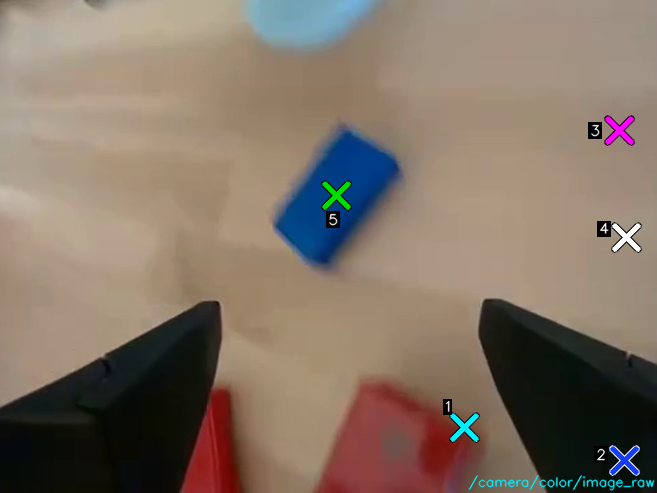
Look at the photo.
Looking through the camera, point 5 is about 21.0cm away.
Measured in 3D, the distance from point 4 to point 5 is 11.6cm.
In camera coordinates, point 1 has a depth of 17.3cm.
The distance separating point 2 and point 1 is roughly 11.4cm.
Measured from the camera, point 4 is 16.3cm away.
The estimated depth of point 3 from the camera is 17.2cm.
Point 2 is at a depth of 6.6cm.
